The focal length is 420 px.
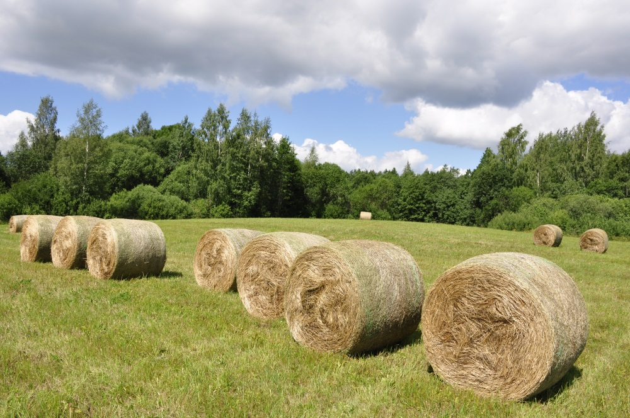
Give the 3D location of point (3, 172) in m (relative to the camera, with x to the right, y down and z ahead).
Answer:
(-40.10, -4.66, 53.88)

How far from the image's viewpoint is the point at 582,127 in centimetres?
6681

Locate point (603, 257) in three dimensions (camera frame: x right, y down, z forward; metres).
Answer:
(15.42, 2.61, 22.34)

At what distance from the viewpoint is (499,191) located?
64562 mm

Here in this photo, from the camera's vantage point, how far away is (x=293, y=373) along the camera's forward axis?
17.5ft

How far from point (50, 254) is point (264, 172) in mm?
50639

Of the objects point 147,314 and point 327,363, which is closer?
point 327,363

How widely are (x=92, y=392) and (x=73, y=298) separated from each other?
4.51 m

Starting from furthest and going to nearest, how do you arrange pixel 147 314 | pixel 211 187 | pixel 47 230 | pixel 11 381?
pixel 211 187 → pixel 47 230 → pixel 147 314 → pixel 11 381

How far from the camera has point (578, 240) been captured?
3509 cm

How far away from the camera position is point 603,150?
6525 cm

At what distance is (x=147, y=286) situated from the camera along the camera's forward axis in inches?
395

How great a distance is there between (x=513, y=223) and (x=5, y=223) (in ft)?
167

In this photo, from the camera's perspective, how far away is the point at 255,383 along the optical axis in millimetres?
5027

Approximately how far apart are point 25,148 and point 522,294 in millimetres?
83361

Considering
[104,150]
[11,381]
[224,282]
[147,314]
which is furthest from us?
[104,150]

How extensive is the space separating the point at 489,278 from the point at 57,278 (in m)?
10.2

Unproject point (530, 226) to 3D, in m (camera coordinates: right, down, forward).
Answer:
(24.42, 2.04, 47.50)

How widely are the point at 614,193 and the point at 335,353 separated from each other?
7129cm

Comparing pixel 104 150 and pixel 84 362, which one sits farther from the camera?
pixel 104 150

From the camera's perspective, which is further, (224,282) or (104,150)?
(104,150)

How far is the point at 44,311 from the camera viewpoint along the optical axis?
24.2 ft

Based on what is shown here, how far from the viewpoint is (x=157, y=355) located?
19.0ft
